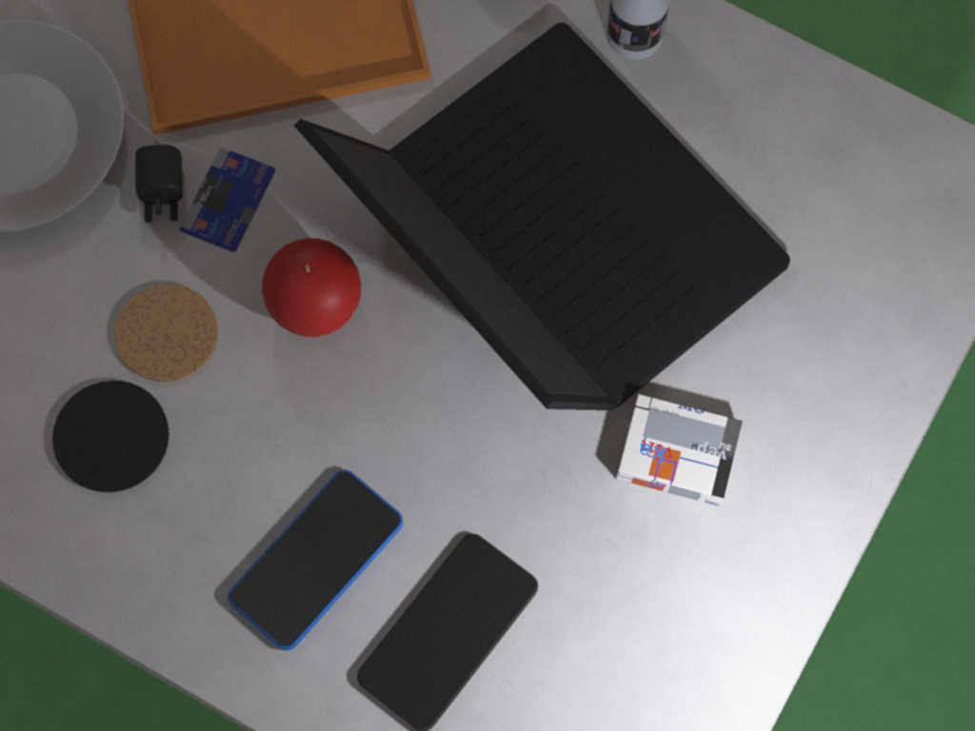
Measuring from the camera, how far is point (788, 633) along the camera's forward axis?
1.57m

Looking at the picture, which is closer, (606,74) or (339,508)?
(339,508)

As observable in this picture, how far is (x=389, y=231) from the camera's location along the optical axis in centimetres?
148.9

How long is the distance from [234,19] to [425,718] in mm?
647

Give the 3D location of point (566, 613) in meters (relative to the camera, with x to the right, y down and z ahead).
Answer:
(0.063, 0.200, 1.574)

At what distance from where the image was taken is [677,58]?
5.689ft

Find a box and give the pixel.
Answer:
(679, 450)

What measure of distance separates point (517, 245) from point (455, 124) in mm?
126

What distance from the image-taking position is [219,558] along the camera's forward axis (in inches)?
62.50

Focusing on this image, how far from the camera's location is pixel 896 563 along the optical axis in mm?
2330

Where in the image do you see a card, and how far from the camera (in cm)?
(228, 199), 168.8 cm

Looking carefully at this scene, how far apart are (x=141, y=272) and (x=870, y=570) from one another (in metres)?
1.05

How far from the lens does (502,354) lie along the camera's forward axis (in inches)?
57.36

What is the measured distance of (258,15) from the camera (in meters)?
1.74

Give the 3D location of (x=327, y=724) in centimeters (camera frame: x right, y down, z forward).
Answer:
(-12.7, 28.5, 154.5)

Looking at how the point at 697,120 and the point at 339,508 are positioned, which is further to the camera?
the point at 697,120

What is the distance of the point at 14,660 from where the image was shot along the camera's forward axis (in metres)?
2.29

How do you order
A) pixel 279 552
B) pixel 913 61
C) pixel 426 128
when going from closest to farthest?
pixel 279 552
pixel 426 128
pixel 913 61

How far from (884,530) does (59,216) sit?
113.2 cm
